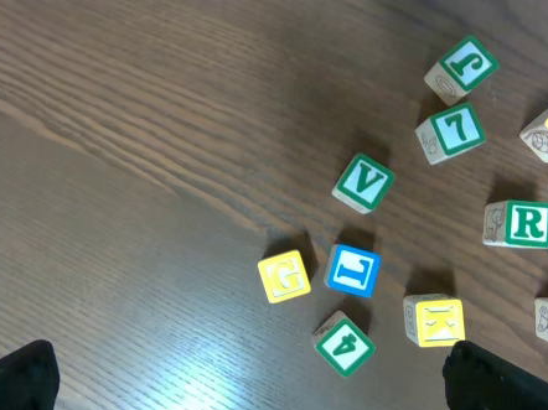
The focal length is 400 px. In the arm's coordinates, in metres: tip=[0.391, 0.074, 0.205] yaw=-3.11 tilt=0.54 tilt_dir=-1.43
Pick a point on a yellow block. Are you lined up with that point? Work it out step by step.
Yellow block: at (282, 268)
Where the gripper would land: (263, 293)
Gap right in the picture ≈ 0.012 m
Gap up in the picture ≈ 0.018 m
Picture right, in the arm's axes = (cos(yaw), sin(yaw)) = (cos(-3.11), sin(-3.11)) = (-1.000, -0.032)
Picture up, in the arm's axes = (-sin(yaw), cos(yaw)) = (0.032, -1.000)
Move = gap right × picture right + gap up × picture up = 0.012 × (-1.000, -0.032) + 0.018 × (0.032, -1.000) = (-0.011, -0.018) m
Goal = tip + move = (0.391, 0.074) + (-0.011, -0.018) = (0.380, 0.056) m
Length of the move = √((-0.011)² + (-0.018)²) = 0.021 m
Lined up (within 0.02 m)? 0.021 ≥ 0.02, so no
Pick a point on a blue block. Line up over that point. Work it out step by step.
Blue block: at (352, 268)
Where the gripper would land: (263, 293)
Gap right in the picture ≈ 0.060 m
Gap up in the picture ≈ 0.018 m
Picture right, in the arm's axes = (cos(yaw), sin(yaw)) = (cos(-3.11), sin(-3.11)) = (-1.000, -0.032)
Picture up, in the arm's axes = (-sin(yaw), cos(yaw)) = (0.032, -1.000)
Move = gap right × picture right + gap up × picture up = 0.060 × (-1.000, -0.032) + 0.018 × (0.032, -1.000) = (-0.059, -0.020) m
Goal = tip + move = (0.391, 0.074) + (-0.059, -0.020) = (0.332, 0.054) m
Length of the move = √((-0.059)² + (-0.020)²) = 0.062 m
Lined up before moving (within 0.02 m)? 0.062 ≥ 0.02, so no
